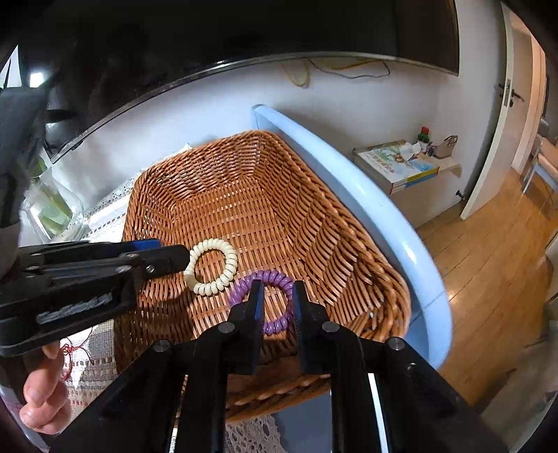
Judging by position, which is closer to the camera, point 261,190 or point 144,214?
point 144,214

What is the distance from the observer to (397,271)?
0.123 m

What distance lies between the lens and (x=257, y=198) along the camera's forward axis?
0.257 meters

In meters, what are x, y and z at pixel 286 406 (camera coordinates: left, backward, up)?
(-0.004, -0.078, -0.084)

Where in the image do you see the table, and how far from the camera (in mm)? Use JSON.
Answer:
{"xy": [366, 206], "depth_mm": 142}

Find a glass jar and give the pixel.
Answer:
(52, 209)

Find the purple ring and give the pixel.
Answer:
(269, 301)

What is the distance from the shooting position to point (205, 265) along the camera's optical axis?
7.68 inches

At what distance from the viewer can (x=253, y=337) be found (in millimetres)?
78

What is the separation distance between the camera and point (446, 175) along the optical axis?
2.775 ft

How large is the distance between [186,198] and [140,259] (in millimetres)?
197

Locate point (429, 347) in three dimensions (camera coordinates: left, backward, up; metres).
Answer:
(-0.104, -0.103, -0.079)

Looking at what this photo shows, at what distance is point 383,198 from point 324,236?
56mm

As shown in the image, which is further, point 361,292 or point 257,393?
point 361,292

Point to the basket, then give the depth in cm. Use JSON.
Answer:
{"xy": [244, 195], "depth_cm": 26.3}

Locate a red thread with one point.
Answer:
(72,350)

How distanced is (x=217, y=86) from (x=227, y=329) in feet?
1.345

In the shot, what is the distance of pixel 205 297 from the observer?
17.5 centimetres

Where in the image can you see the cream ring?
[212, 267]

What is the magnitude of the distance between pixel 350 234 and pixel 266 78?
0.370 m

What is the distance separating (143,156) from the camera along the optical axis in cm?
36.0

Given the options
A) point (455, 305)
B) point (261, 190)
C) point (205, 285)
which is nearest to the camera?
point (205, 285)

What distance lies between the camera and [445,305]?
0.102 meters
